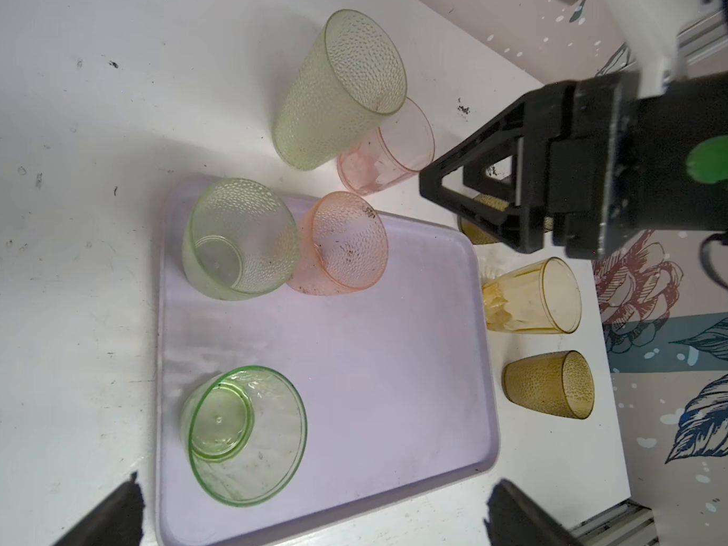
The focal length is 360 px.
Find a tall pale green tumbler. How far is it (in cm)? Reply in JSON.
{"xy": [364, 79], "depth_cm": 30.9}
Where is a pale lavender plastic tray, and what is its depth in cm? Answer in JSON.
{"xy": [381, 353], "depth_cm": 37.0}
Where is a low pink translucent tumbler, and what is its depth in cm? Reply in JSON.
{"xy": [364, 168], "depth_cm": 34.9}
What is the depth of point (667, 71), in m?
0.139
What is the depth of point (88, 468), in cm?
23.3
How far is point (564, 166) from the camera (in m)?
0.146
